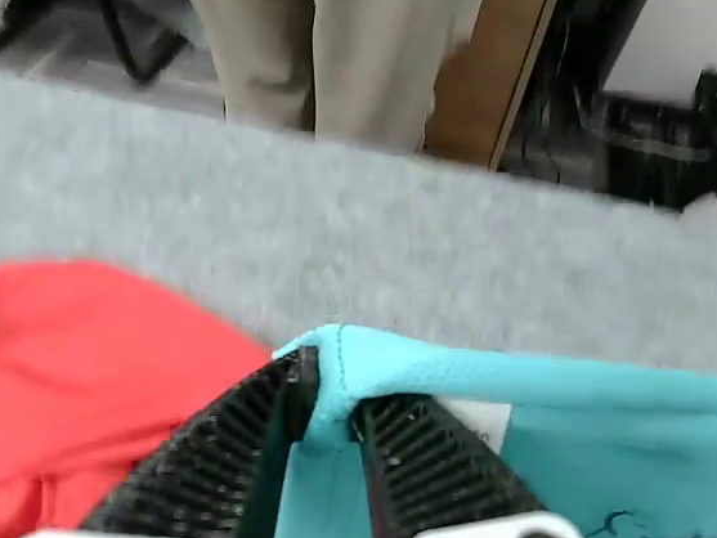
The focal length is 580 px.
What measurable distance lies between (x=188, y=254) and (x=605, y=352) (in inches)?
9.03

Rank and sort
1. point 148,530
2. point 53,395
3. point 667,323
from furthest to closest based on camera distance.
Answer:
1. point 667,323
2. point 53,395
3. point 148,530

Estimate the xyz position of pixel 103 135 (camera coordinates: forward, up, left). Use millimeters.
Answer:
(402, 92, 175)

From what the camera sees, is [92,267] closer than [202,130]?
Yes

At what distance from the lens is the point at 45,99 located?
428 millimetres

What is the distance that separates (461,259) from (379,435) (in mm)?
238

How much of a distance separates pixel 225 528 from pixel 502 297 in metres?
0.25

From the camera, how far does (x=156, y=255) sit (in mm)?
336

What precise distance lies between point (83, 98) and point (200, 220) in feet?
0.53

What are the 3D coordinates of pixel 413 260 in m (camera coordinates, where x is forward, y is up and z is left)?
(0.329, 0.005, -0.031)

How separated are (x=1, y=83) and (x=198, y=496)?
46.9 centimetres

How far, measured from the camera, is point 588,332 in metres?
0.30

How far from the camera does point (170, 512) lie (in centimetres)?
8.1

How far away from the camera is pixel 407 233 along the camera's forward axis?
34.2 cm

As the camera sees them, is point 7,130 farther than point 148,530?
Yes

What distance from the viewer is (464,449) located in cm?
9.4

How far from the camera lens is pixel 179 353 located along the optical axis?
10.72 inches

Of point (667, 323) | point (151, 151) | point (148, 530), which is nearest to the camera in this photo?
point (148, 530)

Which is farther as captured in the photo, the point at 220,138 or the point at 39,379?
the point at 220,138

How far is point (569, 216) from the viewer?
349mm

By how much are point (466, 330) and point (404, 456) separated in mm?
211

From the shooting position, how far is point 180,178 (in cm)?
37.6

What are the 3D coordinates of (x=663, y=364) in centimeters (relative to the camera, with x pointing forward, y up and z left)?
(28.8, -4.7, -14.8)
